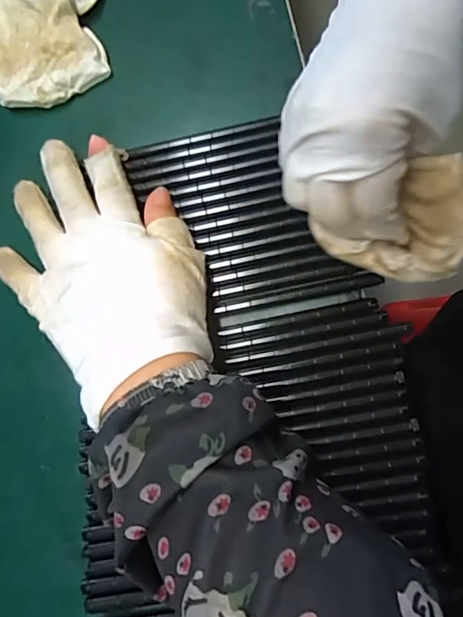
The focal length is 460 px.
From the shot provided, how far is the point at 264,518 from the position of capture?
172mm

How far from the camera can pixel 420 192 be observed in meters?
0.20

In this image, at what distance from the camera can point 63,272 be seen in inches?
9.91

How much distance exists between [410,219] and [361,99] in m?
0.07

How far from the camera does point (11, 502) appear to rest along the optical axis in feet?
0.90

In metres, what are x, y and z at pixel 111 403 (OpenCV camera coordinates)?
(-0.051, 0.039, 0.206)

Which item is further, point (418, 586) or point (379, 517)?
point (379, 517)

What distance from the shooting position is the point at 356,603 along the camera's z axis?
15.8 centimetres

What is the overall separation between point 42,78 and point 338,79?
0.20 m

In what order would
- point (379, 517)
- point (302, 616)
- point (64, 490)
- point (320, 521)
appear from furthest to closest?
point (64, 490) → point (379, 517) → point (320, 521) → point (302, 616)

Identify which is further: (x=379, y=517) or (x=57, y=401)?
(x=57, y=401)

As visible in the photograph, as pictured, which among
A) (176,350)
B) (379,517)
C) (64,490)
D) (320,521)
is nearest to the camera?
(320,521)

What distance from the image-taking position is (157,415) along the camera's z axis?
0.18 m

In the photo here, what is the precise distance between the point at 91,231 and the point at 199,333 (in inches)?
3.32

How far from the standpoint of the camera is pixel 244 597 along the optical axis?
0.526ft

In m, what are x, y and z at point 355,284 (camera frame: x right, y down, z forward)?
(0.068, -0.015, 0.249)

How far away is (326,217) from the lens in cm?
20.7

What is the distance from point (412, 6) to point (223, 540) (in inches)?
8.28

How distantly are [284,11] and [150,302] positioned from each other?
213 millimetres

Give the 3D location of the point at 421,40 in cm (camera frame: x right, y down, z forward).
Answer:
(7.5, -10.6, 16.6)

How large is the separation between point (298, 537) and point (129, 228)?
0.17 m

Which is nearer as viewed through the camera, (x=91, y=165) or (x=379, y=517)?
(x=379, y=517)

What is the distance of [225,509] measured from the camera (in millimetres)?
174
